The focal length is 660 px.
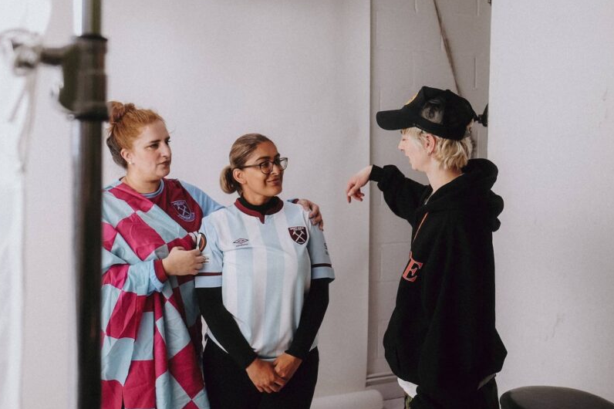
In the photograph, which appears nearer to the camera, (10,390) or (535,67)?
(10,390)

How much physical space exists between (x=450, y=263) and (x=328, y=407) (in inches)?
72.5

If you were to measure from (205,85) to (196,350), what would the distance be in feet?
4.35

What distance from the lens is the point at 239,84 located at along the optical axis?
2986mm

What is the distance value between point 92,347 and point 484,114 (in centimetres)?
297

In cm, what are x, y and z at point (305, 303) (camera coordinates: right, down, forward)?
(0, 29, 190)

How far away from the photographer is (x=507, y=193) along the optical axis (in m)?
2.37

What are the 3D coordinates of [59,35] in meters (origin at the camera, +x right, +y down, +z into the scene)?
(-0.93, -0.64, 2.46)

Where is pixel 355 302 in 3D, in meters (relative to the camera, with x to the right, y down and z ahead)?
(0.24, 0.49, 3.31)

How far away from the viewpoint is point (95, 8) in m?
0.55

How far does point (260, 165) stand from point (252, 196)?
0.10 m

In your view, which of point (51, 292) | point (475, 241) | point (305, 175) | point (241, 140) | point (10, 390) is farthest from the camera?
point (305, 175)

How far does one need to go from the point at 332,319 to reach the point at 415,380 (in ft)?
5.24

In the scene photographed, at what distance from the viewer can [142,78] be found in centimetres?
279

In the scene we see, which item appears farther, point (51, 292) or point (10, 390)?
point (51, 292)

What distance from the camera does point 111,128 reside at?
204 centimetres

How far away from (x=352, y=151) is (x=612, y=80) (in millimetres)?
1465

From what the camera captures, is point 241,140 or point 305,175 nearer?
point 241,140

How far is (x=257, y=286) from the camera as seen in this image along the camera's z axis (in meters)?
1.83

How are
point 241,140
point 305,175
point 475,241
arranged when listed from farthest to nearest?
point 305,175
point 241,140
point 475,241

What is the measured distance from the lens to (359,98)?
3.25 metres

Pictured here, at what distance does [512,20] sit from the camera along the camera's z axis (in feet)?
7.70

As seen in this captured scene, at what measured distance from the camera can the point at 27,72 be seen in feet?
1.63
